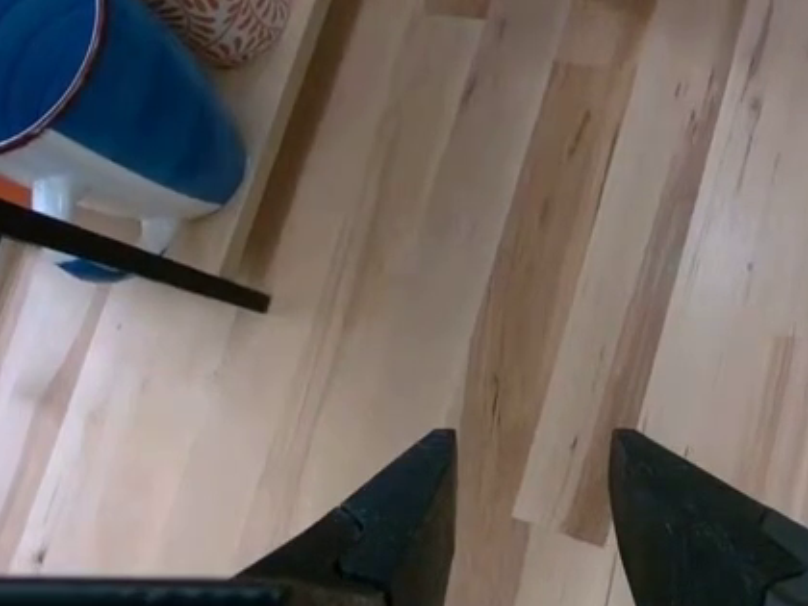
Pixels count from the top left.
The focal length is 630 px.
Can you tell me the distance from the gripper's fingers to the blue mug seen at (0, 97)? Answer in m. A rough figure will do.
approximately 0.27m
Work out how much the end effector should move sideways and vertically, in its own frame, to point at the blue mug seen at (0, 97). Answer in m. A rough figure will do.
0.20m to the left / 0.07m up
